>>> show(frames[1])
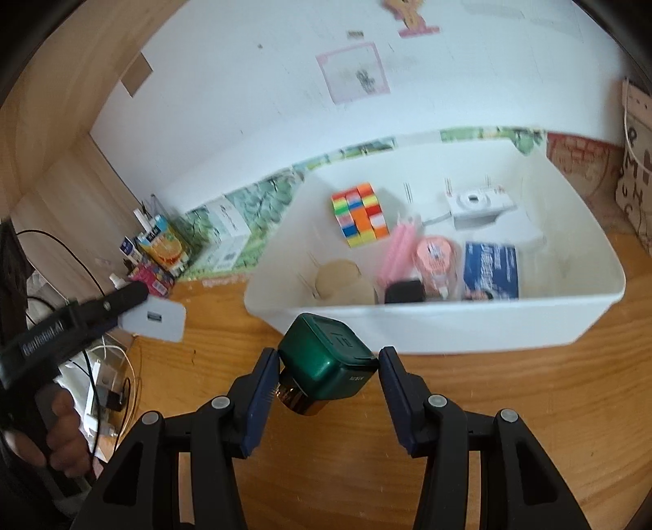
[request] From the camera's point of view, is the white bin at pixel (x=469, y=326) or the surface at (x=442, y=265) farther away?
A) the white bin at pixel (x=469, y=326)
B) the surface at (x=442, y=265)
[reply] B)
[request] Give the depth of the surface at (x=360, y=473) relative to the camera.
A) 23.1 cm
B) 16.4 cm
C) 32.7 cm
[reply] B)
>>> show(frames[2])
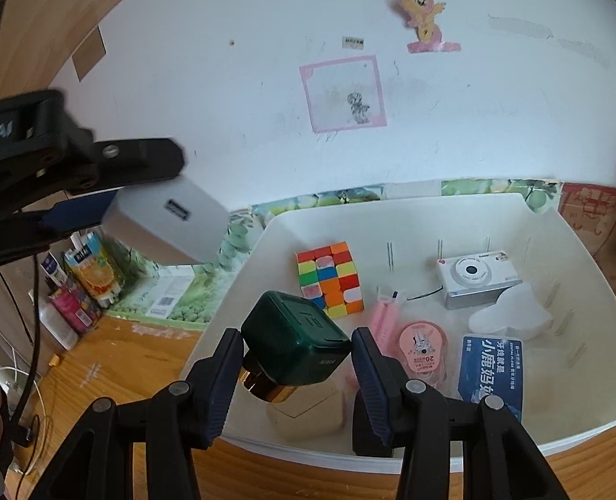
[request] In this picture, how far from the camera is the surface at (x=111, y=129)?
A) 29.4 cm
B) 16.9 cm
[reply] A)
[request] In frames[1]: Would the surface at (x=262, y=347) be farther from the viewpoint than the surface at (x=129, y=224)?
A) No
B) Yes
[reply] A)
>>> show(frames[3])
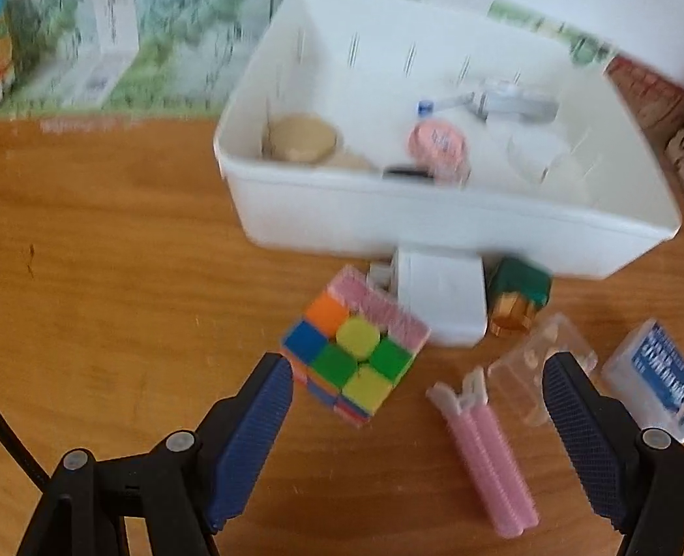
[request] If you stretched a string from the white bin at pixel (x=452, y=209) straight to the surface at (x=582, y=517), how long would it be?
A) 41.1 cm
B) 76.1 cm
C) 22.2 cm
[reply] C)
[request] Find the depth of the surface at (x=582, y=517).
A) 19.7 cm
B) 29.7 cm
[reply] A)
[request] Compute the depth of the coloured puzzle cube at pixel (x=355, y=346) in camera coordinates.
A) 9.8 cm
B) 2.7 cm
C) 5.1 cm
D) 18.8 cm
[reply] D)
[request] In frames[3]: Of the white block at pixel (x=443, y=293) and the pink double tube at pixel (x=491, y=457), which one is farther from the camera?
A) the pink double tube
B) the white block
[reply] B)
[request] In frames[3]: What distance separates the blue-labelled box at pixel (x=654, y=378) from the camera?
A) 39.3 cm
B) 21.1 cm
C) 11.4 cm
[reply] B)
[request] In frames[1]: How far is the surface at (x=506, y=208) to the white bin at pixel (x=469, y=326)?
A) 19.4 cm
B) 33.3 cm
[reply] A)
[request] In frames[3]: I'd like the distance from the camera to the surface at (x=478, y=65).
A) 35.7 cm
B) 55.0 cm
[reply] A)
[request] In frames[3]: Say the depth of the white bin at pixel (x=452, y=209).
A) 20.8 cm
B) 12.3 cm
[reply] A)
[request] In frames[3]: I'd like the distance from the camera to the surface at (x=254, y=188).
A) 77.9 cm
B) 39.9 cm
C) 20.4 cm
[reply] C)
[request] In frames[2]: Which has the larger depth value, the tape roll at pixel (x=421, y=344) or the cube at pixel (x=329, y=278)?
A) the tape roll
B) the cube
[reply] B)
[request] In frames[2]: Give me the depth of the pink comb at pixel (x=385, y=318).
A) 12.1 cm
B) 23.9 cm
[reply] B)
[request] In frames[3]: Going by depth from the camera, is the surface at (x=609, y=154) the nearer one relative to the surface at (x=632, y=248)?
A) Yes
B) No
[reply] B)
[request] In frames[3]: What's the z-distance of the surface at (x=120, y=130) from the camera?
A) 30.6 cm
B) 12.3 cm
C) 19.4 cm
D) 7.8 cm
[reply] A)
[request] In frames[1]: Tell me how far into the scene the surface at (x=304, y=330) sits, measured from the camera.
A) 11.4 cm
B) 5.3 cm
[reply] A)
